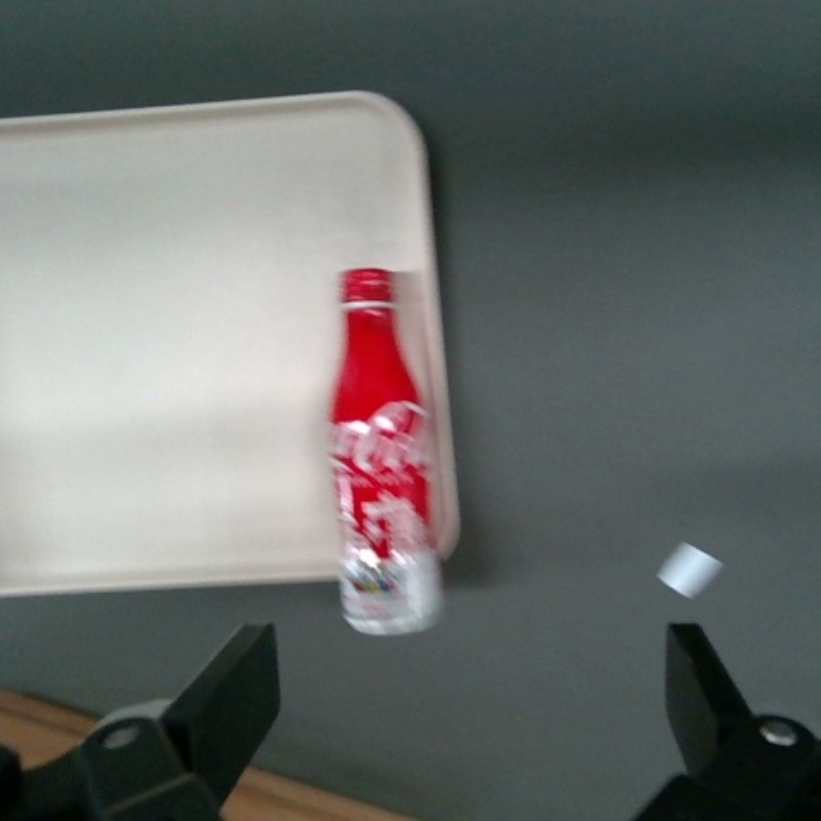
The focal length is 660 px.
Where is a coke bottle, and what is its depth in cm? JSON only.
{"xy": [378, 449], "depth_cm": 34.4}
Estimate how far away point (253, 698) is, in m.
0.128
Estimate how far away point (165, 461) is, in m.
0.401
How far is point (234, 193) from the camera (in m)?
0.373
